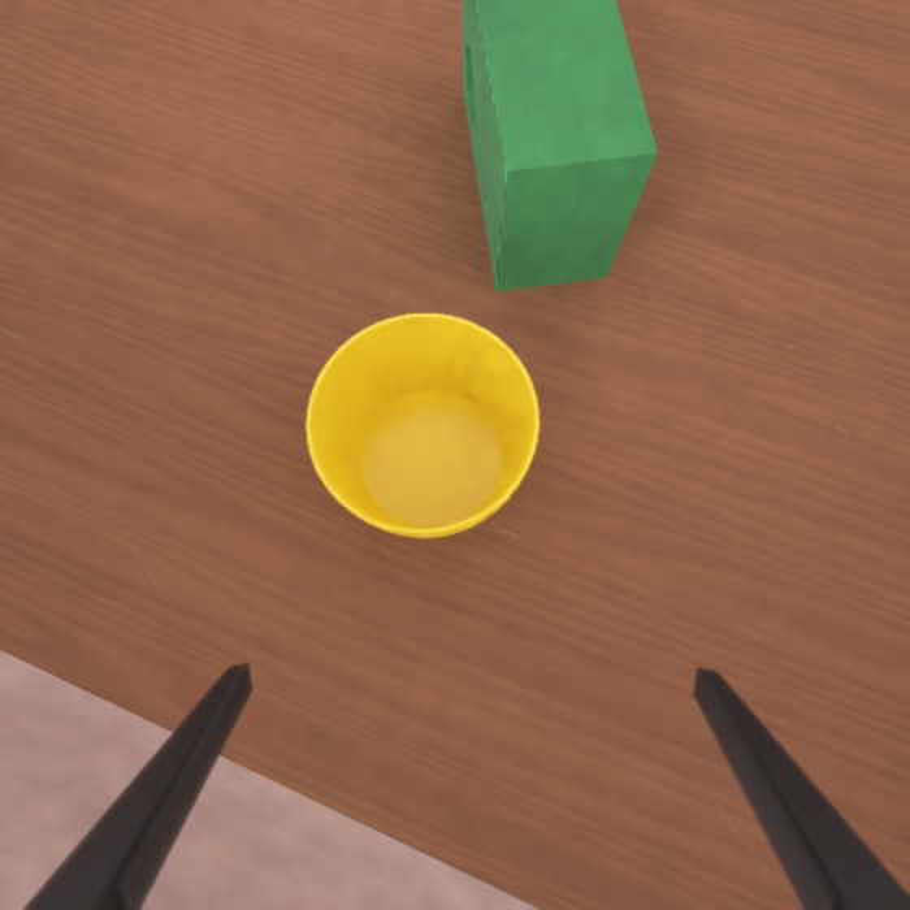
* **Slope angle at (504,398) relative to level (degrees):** 79
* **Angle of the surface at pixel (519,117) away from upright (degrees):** 90
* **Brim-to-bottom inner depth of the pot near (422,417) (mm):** 62
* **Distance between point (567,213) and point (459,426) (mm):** 120
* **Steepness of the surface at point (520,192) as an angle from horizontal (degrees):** 90
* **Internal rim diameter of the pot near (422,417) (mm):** 97
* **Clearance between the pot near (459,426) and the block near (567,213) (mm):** 58
